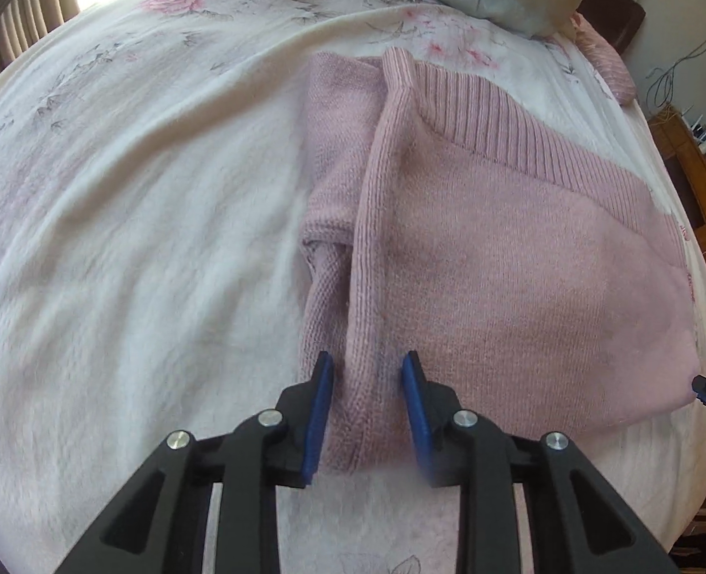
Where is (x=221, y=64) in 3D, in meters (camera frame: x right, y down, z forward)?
(-0.096, -0.158, 0.162)

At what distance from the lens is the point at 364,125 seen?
0.155 metres

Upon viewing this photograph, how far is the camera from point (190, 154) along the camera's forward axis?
0.145 meters

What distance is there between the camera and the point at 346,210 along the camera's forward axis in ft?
0.443

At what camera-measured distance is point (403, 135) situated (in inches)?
5.66

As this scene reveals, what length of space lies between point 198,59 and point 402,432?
0.878 ft

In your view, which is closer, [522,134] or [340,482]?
[340,482]

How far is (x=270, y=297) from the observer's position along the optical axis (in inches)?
5.43

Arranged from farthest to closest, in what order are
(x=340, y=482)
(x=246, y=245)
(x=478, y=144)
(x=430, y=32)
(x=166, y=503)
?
(x=430, y=32) > (x=478, y=144) > (x=246, y=245) > (x=340, y=482) > (x=166, y=503)

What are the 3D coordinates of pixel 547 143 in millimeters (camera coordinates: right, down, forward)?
(145, -109, 179)

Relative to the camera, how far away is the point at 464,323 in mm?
136

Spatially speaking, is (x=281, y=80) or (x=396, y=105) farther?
(x=281, y=80)

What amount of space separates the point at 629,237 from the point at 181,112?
0.336m

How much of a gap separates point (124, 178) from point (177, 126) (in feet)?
0.144

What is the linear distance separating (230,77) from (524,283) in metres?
0.220

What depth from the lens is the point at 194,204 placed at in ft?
0.455

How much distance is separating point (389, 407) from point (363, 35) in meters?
0.303

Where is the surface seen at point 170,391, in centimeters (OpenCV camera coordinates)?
(-7.8, 4.4, 10.9)

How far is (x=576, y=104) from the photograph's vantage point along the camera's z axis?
0.314 m

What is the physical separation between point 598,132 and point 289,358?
0.489m

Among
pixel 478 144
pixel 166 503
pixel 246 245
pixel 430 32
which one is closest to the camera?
pixel 166 503

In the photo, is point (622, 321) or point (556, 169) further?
point (556, 169)

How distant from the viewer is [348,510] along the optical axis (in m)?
0.110
